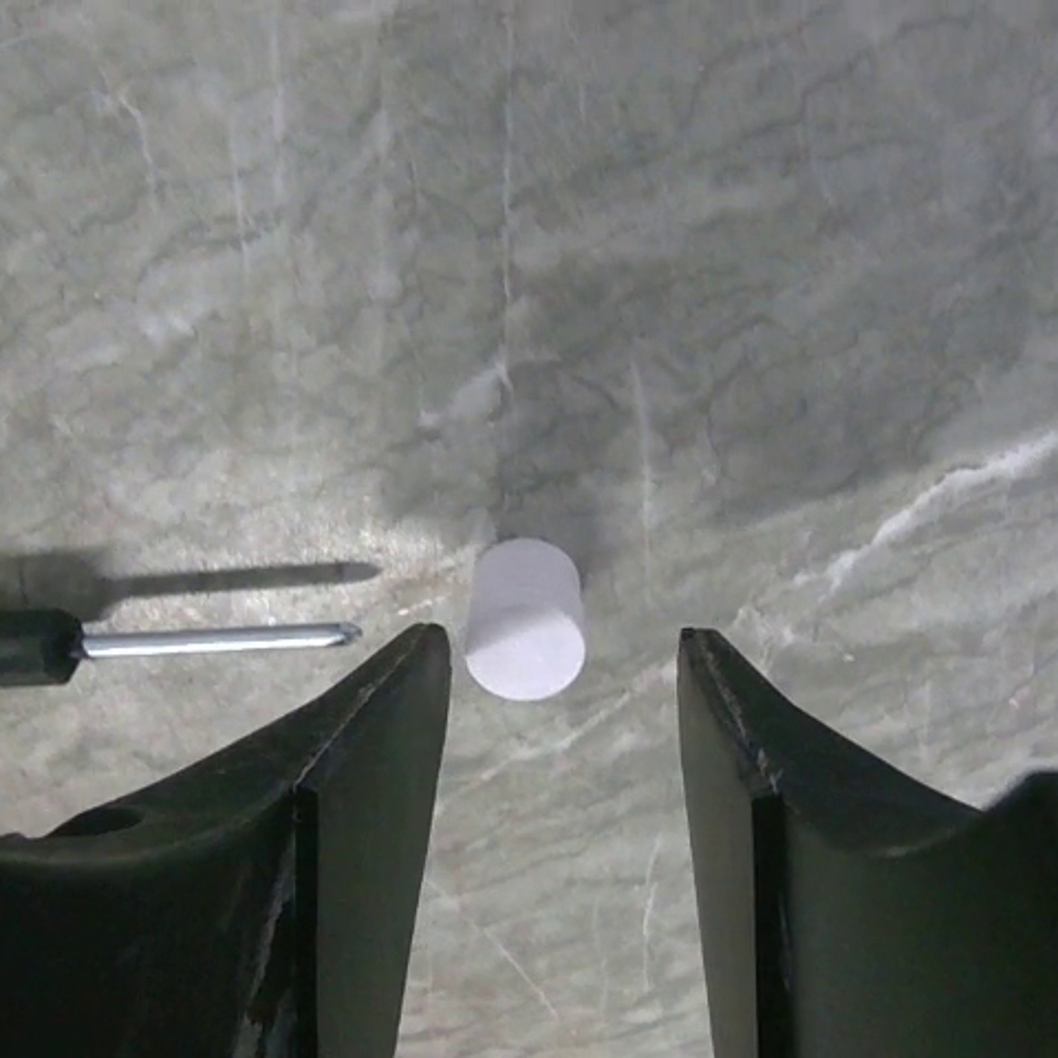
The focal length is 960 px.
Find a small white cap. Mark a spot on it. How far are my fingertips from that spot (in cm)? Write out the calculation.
Where the fingertips would meet: pixel (564, 645), depth ≈ 14.9 cm
Small white cap: pixel (527, 620), depth ≈ 15.1 cm
Ahead = object depth - fingertip depth = 15.1 - 14.9 = 0.2 cm
Right of the fingertips ≈ -0.6 cm
Down from the fingertips ≈ -0.4 cm
Distance = √(ahead² + right² + down²) = √(0.2² + (-0.6)² + (-0.4)²) = 0.7 cm
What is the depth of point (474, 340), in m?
0.15
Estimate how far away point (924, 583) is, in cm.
17.9
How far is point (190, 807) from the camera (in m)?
0.08
